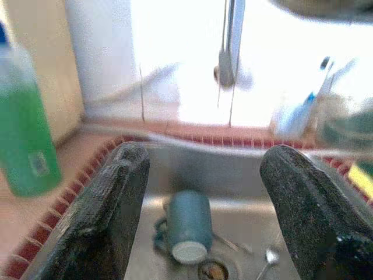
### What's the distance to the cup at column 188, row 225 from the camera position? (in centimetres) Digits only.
37.3

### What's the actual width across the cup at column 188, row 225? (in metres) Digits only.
0.091

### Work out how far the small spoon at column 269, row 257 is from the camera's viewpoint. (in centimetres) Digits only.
39.9

